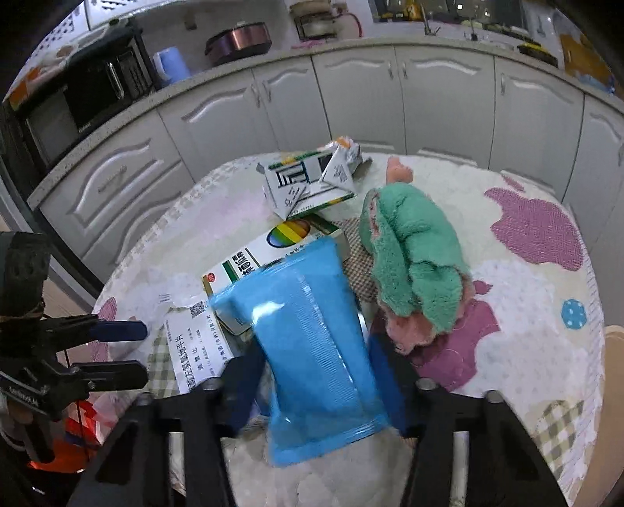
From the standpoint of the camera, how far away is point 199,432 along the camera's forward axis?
0.167ft

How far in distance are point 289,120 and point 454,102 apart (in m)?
0.784

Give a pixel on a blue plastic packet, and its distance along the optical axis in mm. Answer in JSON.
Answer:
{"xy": [312, 335], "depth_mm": 102}

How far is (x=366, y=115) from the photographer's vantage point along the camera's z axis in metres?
1.041

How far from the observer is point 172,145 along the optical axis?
1.904 ft

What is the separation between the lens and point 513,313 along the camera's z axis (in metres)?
0.117

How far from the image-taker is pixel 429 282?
0.121 metres

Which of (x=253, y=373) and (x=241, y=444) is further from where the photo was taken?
(x=241, y=444)

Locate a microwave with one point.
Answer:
(82, 105)

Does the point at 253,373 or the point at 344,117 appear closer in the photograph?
the point at 253,373

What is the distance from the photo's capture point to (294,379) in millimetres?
100

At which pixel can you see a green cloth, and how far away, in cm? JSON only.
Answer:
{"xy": [413, 250], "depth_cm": 13.1}

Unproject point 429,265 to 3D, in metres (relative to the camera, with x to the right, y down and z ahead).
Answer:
(0.066, -0.007, 0.126)

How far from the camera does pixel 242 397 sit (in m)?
0.071

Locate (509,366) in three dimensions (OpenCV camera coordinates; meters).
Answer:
(0.115, 0.052, 0.099)

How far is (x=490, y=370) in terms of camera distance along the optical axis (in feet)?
0.336

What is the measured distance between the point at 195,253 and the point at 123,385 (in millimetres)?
169

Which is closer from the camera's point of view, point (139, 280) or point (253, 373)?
point (253, 373)

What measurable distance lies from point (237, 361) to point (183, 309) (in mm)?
98

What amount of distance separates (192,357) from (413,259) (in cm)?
14.5
